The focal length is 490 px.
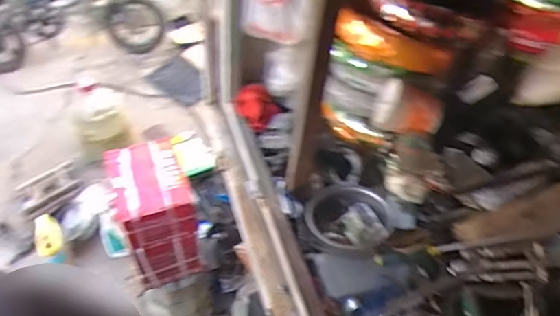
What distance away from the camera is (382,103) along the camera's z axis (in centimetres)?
118.9

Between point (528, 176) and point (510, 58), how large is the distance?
1.197 feet

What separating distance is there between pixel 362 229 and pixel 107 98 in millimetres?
1296

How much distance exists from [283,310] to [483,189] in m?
0.509

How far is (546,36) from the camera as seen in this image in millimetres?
1266

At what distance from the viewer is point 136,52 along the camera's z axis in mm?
2428

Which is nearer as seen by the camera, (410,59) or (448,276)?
(448,276)

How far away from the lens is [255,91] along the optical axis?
1.311 meters

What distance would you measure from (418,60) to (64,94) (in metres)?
1.462

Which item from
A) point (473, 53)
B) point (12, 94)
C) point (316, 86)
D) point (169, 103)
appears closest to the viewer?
point (316, 86)

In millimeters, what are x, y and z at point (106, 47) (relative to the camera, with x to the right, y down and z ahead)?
(-786, -498, 2223)

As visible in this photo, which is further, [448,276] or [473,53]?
[473,53]

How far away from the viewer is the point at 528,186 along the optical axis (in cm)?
108.5

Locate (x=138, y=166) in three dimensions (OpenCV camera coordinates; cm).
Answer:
(-39.6, 2.4, 137.2)

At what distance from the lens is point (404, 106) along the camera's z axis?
1.109 metres

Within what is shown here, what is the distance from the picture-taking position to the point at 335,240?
1048 mm

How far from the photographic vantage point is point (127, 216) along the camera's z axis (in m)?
1.311

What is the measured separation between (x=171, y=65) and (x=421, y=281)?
5.163ft

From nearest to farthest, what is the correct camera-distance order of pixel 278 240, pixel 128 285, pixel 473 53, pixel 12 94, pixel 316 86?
pixel 316 86 < pixel 278 240 < pixel 473 53 < pixel 128 285 < pixel 12 94

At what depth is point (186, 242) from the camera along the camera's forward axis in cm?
140.9

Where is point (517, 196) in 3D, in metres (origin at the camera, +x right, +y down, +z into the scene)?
(0.519, 0.083, 1.076)

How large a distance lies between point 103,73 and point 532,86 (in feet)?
5.968

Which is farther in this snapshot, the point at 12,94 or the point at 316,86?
the point at 12,94
